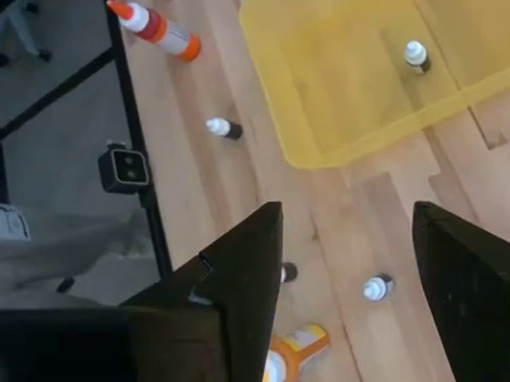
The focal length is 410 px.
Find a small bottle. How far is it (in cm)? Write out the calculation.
Pixel: (140, 19)
Edge pixels: (108, 2), (199, 52)
Span in pixels = sqrt((199 - 108)^2 + (52 - 2)^2) = 104 px
Actual span ≈ 11.1 cm
Depth = focal length * actual span / span in pixels = 410 * 11.1 / 104 = 43.8 cm
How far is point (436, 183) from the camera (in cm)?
36.5
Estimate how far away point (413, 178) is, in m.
0.374
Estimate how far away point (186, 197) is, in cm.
47.9
